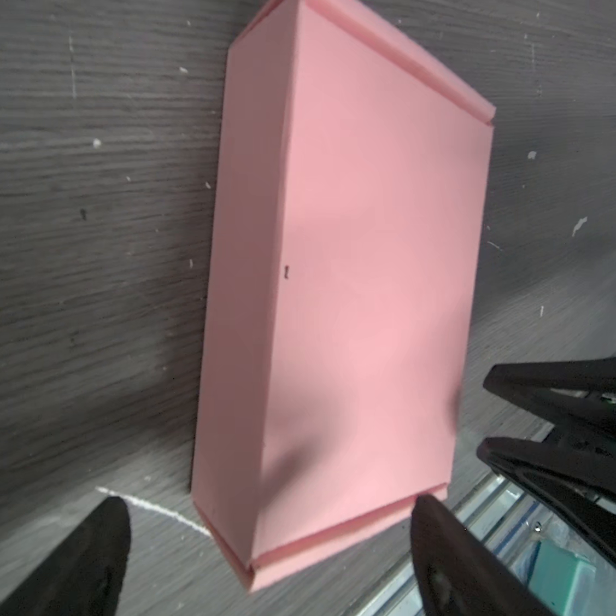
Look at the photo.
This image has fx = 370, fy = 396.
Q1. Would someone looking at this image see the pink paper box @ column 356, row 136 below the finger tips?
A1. No.

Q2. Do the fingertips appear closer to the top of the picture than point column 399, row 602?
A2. Yes.

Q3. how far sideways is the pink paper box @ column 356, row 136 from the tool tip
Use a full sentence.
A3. For the fingers to line up with the pink paper box @ column 356, row 136, the hand should shift 2.8 centimetres right.

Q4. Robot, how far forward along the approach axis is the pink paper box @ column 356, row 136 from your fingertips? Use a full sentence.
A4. Measured along the approach axis, the fingertips are short of the pink paper box @ column 356, row 136 by 5.6 centimetres.

